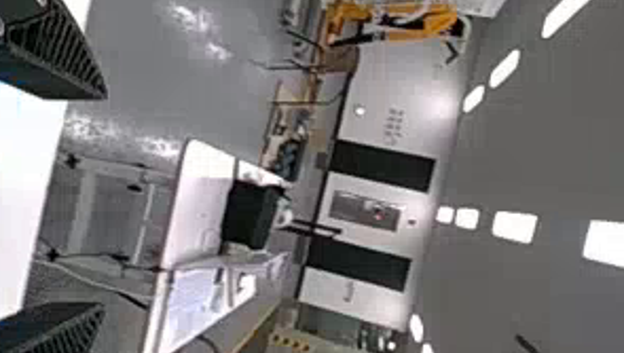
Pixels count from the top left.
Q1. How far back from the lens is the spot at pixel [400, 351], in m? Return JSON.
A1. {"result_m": 8.66}

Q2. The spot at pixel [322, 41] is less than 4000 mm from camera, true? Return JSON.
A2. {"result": false}

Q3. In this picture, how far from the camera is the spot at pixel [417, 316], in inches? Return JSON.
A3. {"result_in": 338}

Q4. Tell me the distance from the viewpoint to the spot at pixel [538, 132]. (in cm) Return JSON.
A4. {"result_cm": 497}

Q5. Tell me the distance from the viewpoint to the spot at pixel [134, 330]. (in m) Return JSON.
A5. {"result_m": 2.52}

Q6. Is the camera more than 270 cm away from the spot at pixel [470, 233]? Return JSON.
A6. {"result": true}

